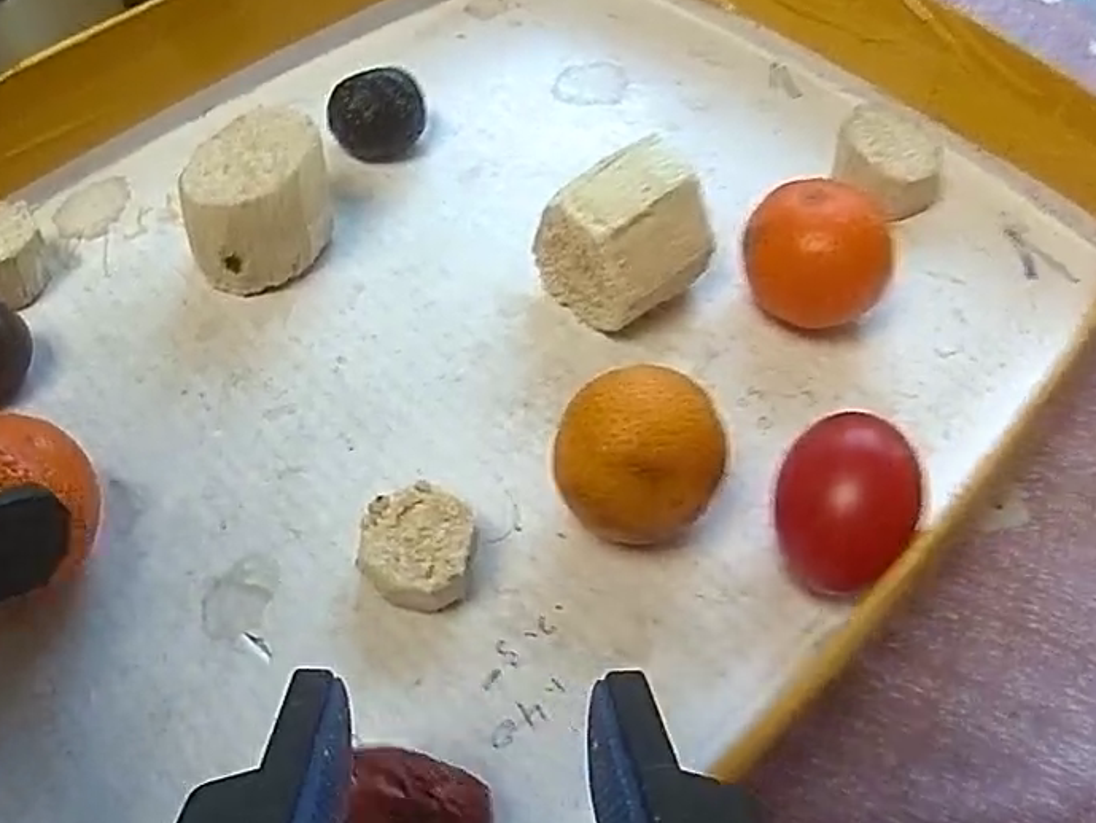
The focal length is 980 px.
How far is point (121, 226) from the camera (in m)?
0.244
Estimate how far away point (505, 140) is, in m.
0.257
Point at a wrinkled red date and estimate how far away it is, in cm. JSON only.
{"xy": [417, 811], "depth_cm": 14.0}
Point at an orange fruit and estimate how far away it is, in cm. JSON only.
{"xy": [638, 443], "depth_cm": 16.3}
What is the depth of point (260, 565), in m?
0.184
